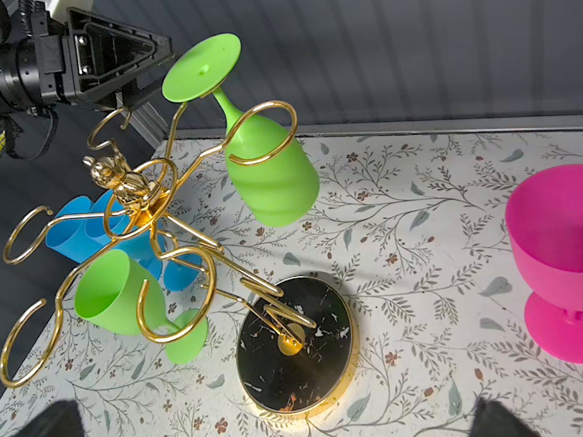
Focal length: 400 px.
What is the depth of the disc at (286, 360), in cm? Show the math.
True size ≈ 14.9 cm
Edges: (250, 396), (345, 304)
Size in the image = √((345 − 250)² + (396 − 304)²) = 132 px
Depth = focal length × true size / size in the image = 400 × 14.9 / 132 = 45.2 cm
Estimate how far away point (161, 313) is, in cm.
51.3
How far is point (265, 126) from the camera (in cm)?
37.8
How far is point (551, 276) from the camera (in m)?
0.265
